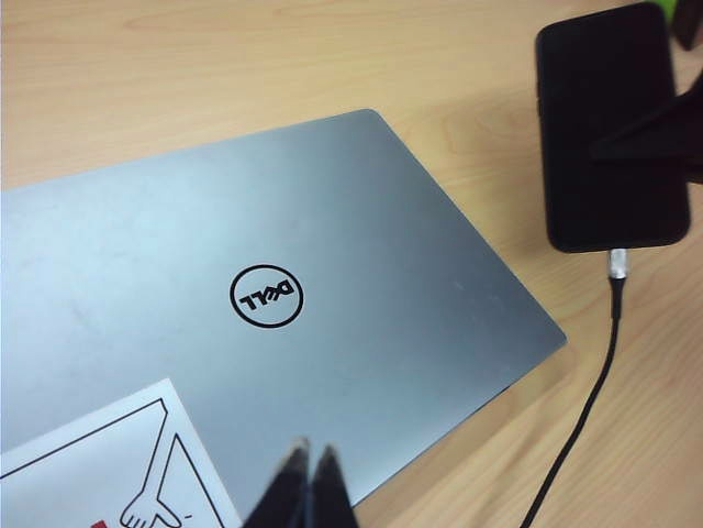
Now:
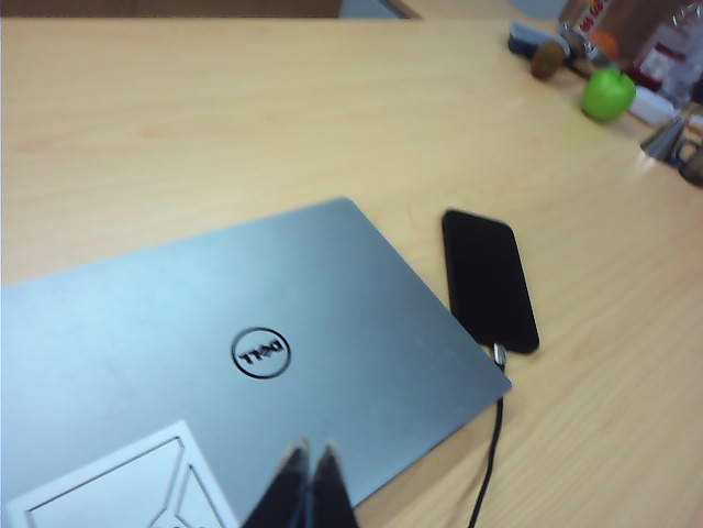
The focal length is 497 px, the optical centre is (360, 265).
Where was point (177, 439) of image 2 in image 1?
[160, 402]
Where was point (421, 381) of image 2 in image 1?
[459, 333]
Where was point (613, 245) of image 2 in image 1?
hidden
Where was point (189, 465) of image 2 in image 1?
[175, 435]
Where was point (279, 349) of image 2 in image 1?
[289, 291]
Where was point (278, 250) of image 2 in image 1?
[288, 171]
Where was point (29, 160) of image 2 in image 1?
out of view
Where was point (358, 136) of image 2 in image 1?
[386, 38]
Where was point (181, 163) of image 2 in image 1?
[172, 62]
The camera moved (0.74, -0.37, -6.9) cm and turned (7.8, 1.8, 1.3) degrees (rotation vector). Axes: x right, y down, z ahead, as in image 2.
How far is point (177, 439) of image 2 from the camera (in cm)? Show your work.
In image 1: (160, 402)
Lens distortion: small
With the camera's turn undone = (160, 402) rotated by (-7.8, -1.8, -1.3) degrees = (135, 486)
Shift in y = 486 − 439 = 47 px
Pixels from centre = 486 − 265 = 221 px
Depth = (focal length × move down − pixels from centre × move ahead) / shift = (497 × (-0.37) − 221 × (-6.9)) / 47 = (-183.89 − (-1524.9)) / 47 = 1341.01 / 47 = 28.5 cm
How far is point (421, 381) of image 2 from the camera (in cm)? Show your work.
In image 1: (459, 333)
Lens distortion: small
With the camera's turn undone = (459, 333) rotated by (-7.8, -1.8, -1.3) degrees = (448, 401)
Shift in x = 448 − 421 = 27 px
Pixels from centre = 448 − 360 = 88 px
Depth = (focal length × move right − pixels from centre × move ahead) / shift = (497 × 0.74 − 88 × (-6.9)) / 27 = (367.78 − (-607.2)) / 27 = 974.98 / 27 = 36.1 cm
